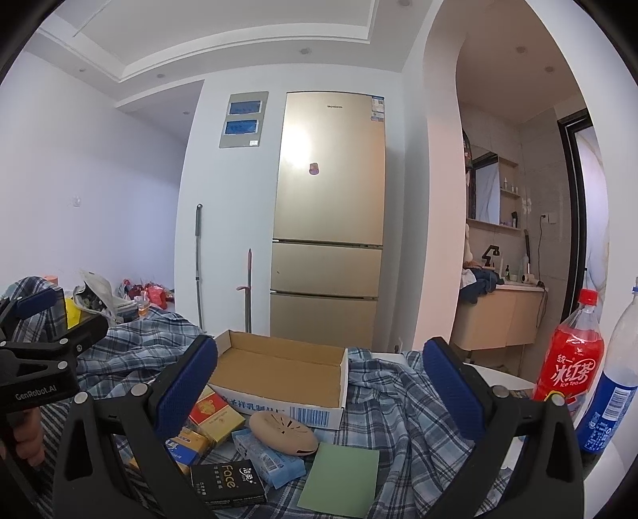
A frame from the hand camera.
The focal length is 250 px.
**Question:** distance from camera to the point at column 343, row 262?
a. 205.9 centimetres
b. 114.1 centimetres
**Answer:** b

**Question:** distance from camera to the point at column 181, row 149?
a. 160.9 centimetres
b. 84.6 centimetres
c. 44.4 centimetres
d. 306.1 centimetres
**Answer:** d

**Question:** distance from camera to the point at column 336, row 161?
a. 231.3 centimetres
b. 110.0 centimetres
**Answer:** b

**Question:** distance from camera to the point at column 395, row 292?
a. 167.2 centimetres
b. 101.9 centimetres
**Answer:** a

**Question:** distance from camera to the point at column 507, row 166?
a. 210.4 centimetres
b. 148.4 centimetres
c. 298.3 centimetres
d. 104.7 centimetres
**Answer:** b

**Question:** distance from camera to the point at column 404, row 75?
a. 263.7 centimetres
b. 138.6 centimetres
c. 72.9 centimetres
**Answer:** b

